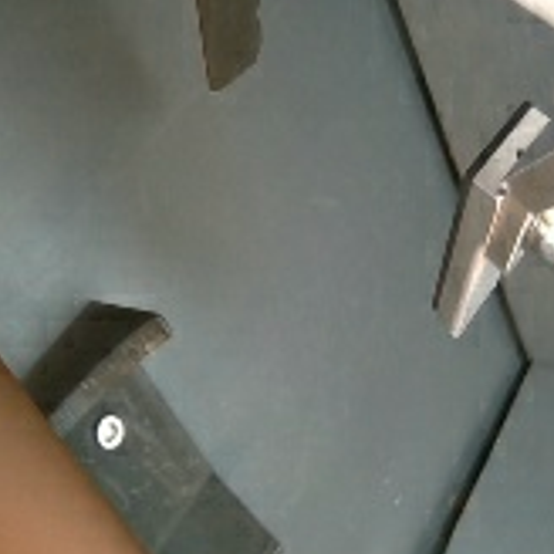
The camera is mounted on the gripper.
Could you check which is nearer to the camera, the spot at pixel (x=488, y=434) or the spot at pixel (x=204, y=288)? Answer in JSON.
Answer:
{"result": "spot at pixel (x=204, y=288)"}
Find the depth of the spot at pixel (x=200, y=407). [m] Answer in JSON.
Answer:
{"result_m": 0.242}
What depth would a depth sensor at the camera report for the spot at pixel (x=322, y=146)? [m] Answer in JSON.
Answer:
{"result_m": 0.279}
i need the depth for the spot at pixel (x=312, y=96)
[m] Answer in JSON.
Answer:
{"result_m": 0.276}
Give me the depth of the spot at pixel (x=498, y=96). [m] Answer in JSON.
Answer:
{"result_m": 0.310}
